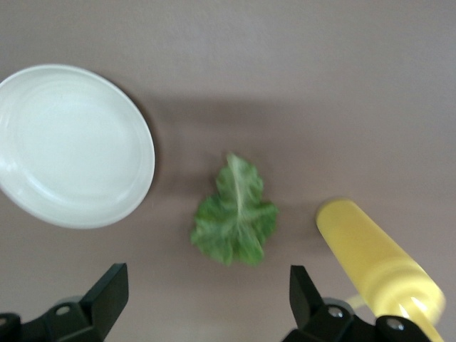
[request] From the camera's view, which side of the leaf should I push, right or left, to slide it away from the yellow squeeze bottle at x=392, y=283?
[reply] Right
[request] Is the yellow squeeze bottle at x=392, y=283 closer to the image's right edge than to its left edge?
[reply] Yes
[request] If a point cloud filter discards everything nearer than a cutoff distance, which of the leaf or the yellow squeeze bottle at x=392, y=283 could survive while the other is cut?
[reply] The leaf
[request] If the true camera distance of the leaf were mistakenly recorded as the distance of the yellow squeeze bottle at x=392, y=283, would the recorded value for the yellow squeeze bottle at x=392, y=283 be too low or too high?
[reply] Too high
[request] In a top-to-bottom list of what's in the photo, would the leaf be placed after the yellow squeeze bottle at x=392, y=283?
[reply] No
